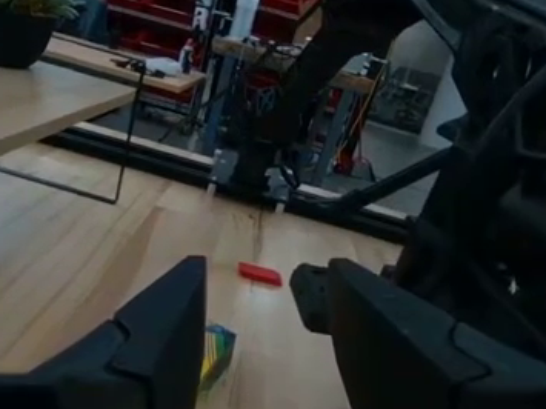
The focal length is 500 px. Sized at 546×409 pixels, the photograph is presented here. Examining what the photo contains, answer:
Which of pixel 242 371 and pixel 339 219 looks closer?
pixel 242 371

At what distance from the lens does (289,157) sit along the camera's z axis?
0.793 meters

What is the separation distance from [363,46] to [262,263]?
0.261m

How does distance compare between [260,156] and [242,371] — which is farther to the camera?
[260,156]

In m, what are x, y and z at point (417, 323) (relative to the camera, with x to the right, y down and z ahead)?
(0.021, 0.017, 0.076)

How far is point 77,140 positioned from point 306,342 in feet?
1.631

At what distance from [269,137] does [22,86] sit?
1.234ft

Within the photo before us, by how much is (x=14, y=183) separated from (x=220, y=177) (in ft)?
0.965

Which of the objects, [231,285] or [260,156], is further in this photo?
[260,156]

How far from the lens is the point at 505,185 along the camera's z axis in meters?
0.271

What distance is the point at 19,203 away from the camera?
1.748 ft

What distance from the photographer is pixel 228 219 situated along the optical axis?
0.677 m

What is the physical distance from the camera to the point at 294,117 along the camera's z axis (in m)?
0.687

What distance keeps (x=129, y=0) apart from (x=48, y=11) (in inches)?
129.49

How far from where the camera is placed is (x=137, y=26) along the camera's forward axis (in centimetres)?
347.5

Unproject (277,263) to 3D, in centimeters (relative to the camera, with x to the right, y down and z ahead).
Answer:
(0.4, 7.0, 59.3)

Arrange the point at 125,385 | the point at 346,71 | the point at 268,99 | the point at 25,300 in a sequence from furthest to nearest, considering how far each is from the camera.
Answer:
1. the point at 346,71
2. the point at 268,99
3. the point at 25,300
4. the point at 125,385

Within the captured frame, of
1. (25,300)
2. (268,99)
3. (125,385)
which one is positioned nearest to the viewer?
(125,385)

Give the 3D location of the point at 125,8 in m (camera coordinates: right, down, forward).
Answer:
(-1.046, -1.388, 3.412)

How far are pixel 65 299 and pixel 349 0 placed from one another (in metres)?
0.361

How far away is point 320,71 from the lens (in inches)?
22.91

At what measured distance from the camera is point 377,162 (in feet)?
12.473

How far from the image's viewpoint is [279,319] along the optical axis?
48.4 cm
